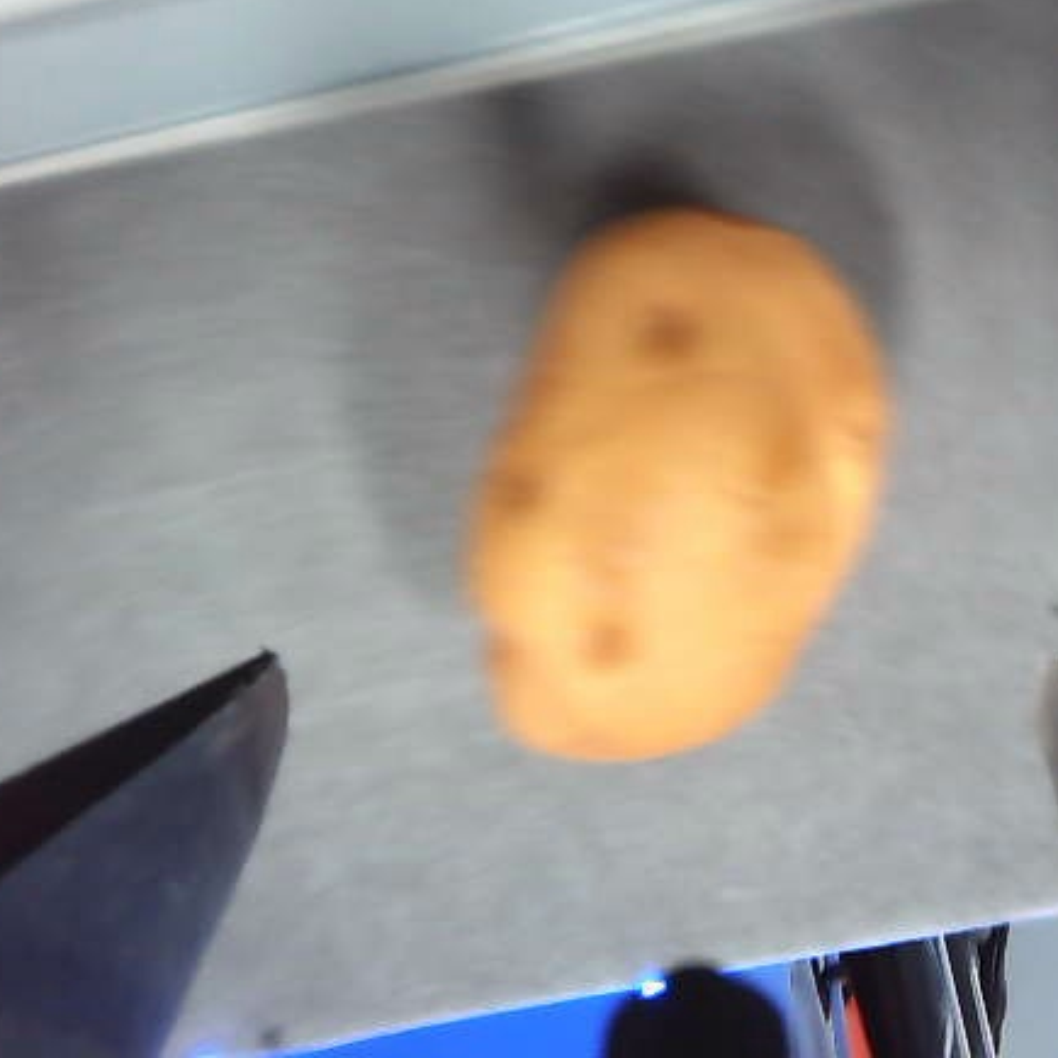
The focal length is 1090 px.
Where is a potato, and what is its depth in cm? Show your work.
Position in the image: (679, 480)
Endpoints: (576, 758), (783, 233)
Size in pixels = √((783 − 576)² + (758 − 233)²) = 564 px
Real size ≈ 9.8 cm
Distance from the camera = focal length × real size / size in pixels = 1090 × 9.8 / 564 = 18.9 cm
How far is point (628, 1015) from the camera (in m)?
0.256
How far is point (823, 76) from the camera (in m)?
0.195
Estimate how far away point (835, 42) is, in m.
0.193
